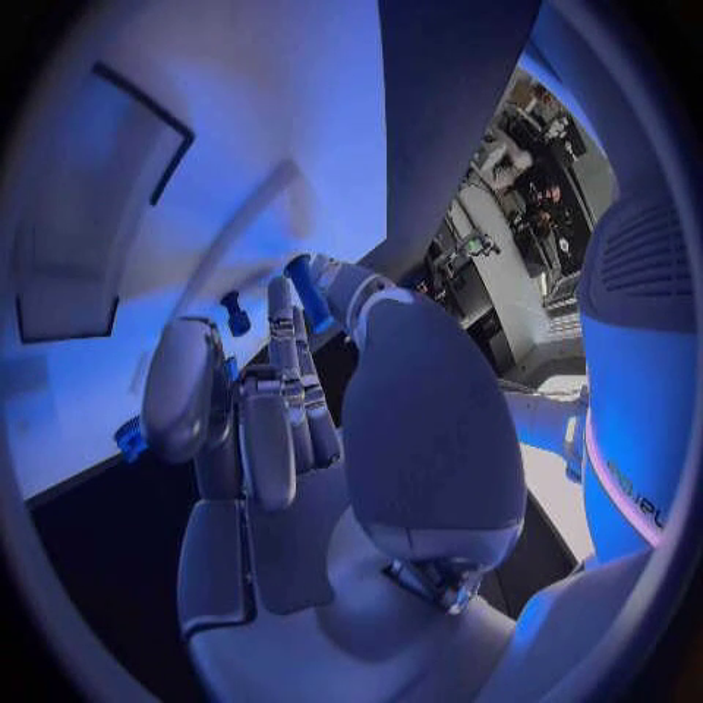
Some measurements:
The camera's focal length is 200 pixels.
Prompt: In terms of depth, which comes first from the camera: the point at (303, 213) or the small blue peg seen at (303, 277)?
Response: The point at (303, 213).

